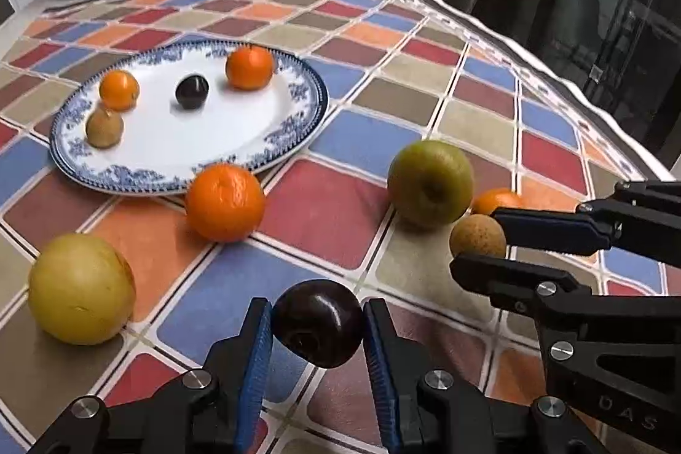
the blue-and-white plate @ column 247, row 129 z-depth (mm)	259
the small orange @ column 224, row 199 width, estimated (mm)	38
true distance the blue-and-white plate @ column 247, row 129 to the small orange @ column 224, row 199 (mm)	101
